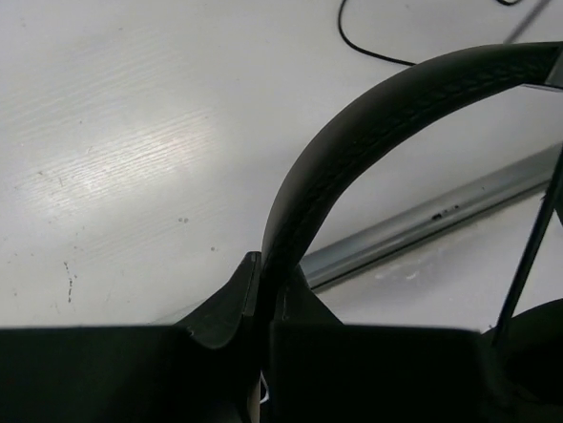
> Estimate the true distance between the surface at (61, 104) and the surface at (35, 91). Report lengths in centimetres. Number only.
2.3
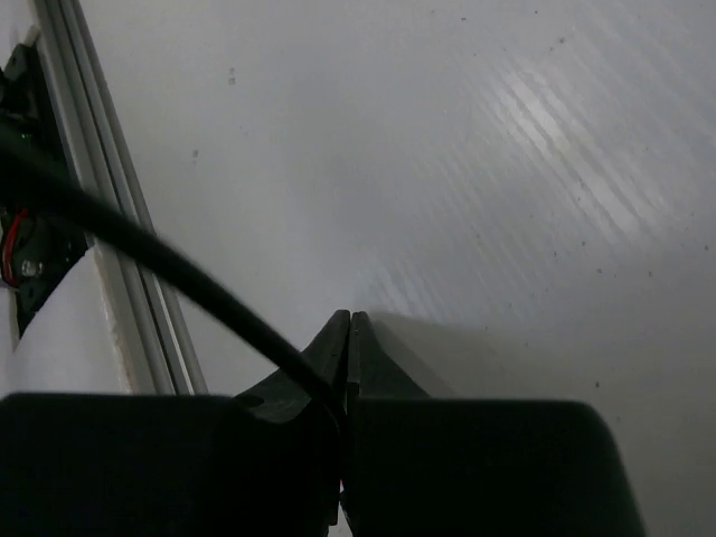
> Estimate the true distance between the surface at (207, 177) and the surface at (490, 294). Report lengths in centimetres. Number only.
14.5
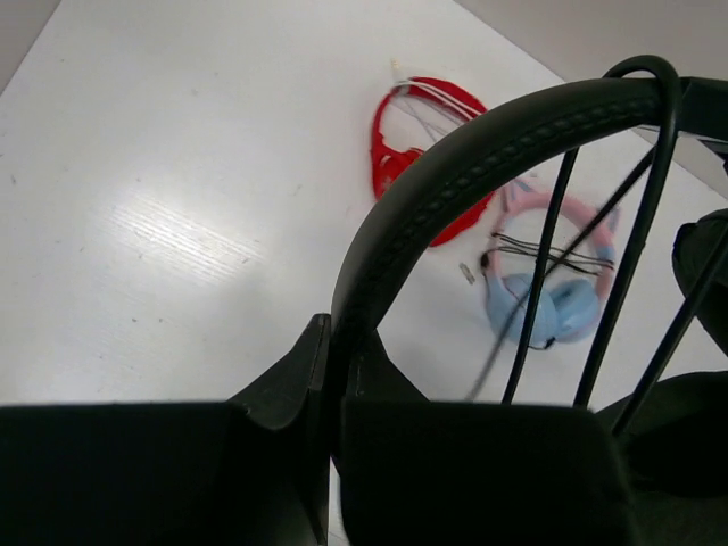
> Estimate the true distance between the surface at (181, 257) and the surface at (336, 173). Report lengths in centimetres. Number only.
20.2
